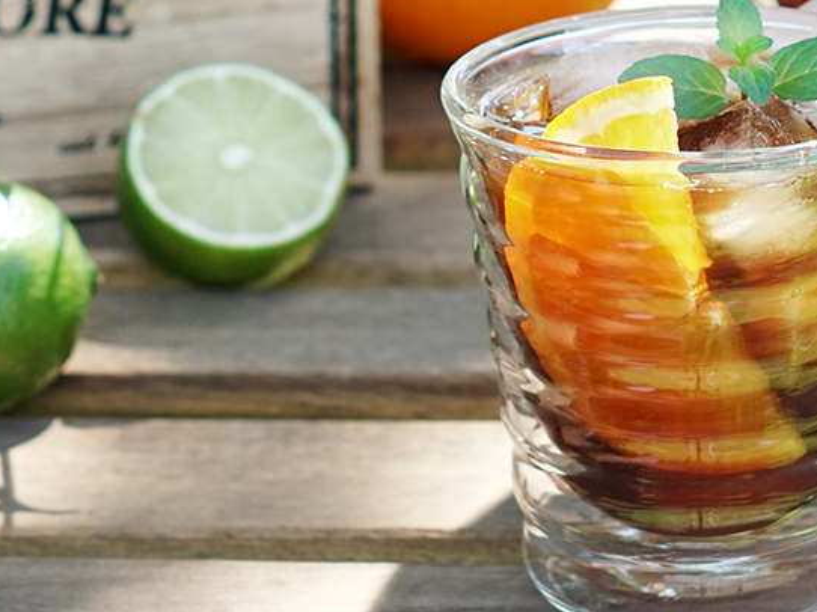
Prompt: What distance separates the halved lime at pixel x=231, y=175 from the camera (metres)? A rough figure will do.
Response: 0.71 meters.

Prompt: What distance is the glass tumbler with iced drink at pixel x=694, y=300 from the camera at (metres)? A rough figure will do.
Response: 0.56 meters.

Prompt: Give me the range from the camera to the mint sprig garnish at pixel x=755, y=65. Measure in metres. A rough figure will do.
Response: 0.58 meters.

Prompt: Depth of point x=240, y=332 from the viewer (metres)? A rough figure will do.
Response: 0.69 meters.

